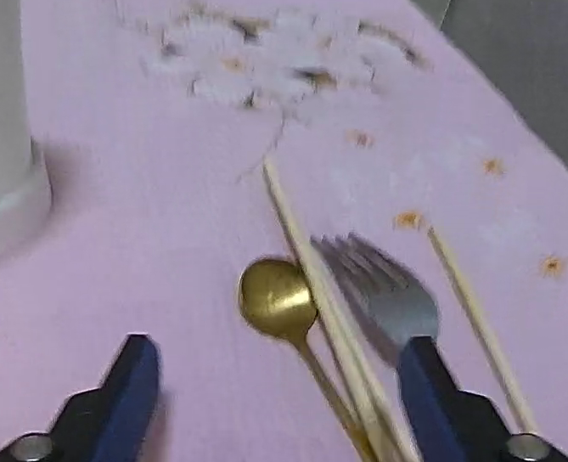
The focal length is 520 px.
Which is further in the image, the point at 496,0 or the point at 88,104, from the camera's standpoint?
the point at 496,0

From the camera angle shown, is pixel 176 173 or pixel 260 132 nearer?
pixel 176 173

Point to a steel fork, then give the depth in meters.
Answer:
(378, 284), 0.178 meters

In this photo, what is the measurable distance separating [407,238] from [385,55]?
16.9 cm

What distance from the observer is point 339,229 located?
208 mm

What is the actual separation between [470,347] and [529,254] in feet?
0.220

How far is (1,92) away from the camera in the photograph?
140 millimetres

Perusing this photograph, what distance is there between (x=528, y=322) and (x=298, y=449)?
10.9cm

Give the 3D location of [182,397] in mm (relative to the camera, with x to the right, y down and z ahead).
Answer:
(-30, 49, 148)

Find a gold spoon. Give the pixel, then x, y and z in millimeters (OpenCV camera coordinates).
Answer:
(280,297), at (-1, 22, 170)

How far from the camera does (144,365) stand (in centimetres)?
11.3

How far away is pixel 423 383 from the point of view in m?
0.102

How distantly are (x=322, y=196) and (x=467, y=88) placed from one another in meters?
0.168

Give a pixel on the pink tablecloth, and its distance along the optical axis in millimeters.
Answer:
[136, 30], 298 millimeters

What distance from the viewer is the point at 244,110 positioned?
25.5 centimetres

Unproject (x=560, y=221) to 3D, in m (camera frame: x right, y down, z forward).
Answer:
(0.141, -0.004, 0.240)

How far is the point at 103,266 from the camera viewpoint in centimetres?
17.6

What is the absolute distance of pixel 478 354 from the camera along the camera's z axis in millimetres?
178

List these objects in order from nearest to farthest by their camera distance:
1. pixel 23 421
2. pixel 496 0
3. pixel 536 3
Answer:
pixel 23 421 → pixel 536 3 → pixel 496 0

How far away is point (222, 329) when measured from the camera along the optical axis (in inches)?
6.58
